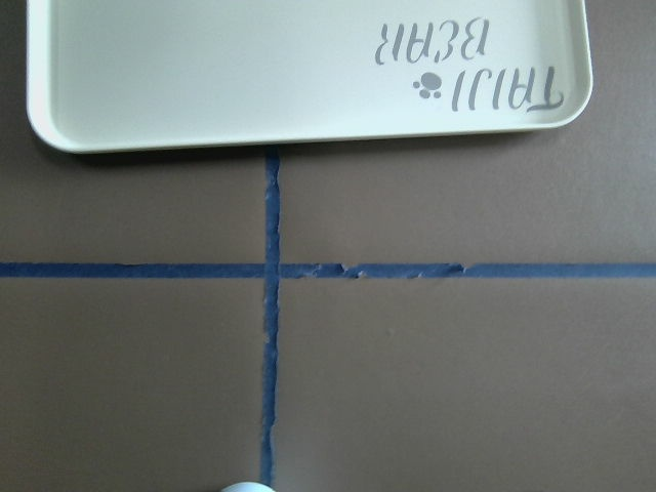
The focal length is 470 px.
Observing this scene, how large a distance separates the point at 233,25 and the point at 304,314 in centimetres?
20.8

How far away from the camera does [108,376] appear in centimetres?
31.4

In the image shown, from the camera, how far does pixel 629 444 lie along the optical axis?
318mm

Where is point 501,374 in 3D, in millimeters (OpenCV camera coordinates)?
(116, 88, 319)

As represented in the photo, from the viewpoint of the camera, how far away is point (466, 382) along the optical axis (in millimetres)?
318

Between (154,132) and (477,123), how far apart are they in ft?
0.729

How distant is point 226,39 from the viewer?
331 mm

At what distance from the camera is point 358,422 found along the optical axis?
0.315 m

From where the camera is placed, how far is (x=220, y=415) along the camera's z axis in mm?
313

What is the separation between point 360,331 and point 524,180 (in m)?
0.154

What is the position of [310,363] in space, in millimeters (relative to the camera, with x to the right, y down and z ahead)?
(-13, 79, 317)

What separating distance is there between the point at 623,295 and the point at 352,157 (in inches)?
8.25

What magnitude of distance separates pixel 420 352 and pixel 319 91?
0.191 m

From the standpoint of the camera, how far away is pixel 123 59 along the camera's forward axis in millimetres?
328

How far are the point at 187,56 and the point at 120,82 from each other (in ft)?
0.161

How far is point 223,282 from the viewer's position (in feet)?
1.049

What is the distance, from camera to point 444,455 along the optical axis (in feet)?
1.031

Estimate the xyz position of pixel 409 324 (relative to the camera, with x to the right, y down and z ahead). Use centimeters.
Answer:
(5.4, 5.4, 32.0)
